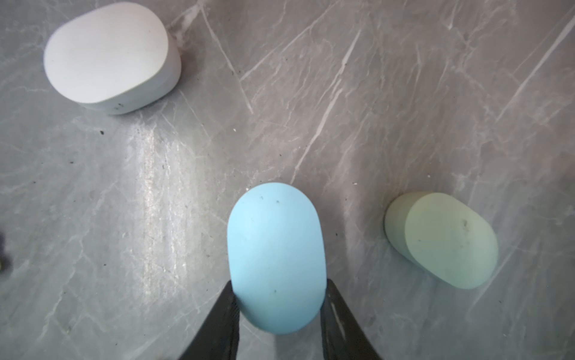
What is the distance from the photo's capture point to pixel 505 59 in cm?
14.6

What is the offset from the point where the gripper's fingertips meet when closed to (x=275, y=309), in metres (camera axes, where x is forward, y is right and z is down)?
(-0.016, -0.001, -0.001)

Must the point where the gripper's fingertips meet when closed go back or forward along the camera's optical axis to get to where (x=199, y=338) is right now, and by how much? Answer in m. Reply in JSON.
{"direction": "back", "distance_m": 0.032}

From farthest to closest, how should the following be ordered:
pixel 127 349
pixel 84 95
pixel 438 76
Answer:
1. pixel 438 76
2. pixel 127 349
3. pixel 84 95

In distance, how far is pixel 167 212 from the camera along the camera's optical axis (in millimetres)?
122

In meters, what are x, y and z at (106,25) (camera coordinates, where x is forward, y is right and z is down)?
(0.098, -0.085, -0.068)

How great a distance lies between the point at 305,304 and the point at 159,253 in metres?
0.092

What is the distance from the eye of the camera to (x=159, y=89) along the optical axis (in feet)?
0.365

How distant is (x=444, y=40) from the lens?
0.465 feet

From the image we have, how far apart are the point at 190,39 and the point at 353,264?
0.169m

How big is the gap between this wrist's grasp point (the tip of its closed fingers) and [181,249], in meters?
0.066

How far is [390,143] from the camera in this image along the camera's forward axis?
0.136 metres

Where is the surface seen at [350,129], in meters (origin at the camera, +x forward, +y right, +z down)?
(0.133, 0.046, -0.028)

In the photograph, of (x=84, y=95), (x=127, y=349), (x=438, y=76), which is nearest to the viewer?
(x=84, y=95)

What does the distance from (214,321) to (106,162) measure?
0.360 feet

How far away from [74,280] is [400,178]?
208 millimetres

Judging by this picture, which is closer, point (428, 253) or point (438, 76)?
point (428, 253)

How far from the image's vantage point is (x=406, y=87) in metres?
0.138

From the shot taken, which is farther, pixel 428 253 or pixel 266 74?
pixel 266 74

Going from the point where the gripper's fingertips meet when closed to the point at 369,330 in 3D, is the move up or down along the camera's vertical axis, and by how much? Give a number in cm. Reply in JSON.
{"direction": "down", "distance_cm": 4.4}

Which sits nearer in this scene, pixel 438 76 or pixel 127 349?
pixel 127 349

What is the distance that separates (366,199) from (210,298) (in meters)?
0.113

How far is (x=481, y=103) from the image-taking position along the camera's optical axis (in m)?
0.143

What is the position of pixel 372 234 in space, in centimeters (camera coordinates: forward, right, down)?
(13.3, 6.0, 3.7)

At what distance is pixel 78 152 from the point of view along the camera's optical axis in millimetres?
119

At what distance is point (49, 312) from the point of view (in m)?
0.115

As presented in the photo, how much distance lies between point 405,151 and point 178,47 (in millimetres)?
159
